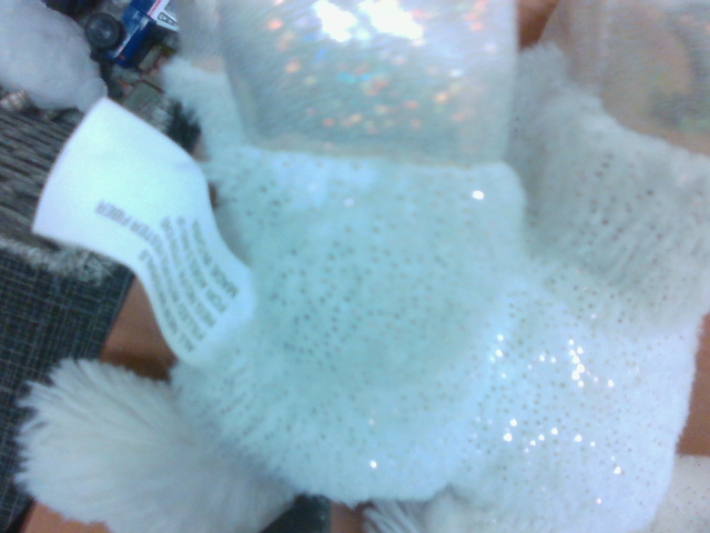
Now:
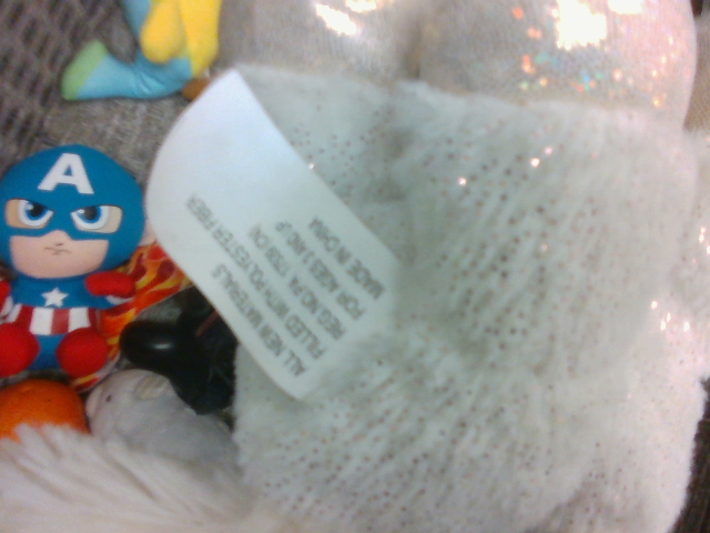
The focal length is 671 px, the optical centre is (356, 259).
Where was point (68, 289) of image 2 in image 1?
out of view
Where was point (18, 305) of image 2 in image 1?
out of view
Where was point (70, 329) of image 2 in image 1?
out of view
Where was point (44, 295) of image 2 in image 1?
out of view
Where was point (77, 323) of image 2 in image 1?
out of view
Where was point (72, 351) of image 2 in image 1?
out of view
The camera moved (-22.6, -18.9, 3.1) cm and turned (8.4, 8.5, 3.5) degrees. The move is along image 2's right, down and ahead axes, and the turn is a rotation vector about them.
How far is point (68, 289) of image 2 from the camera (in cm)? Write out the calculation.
In image 1: out of view, so can't triangulate
Depth: about 40.2 cm
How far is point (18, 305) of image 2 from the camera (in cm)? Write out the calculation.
In image 1: out of view, so can't triangulate
Depth: about 39.5 cm
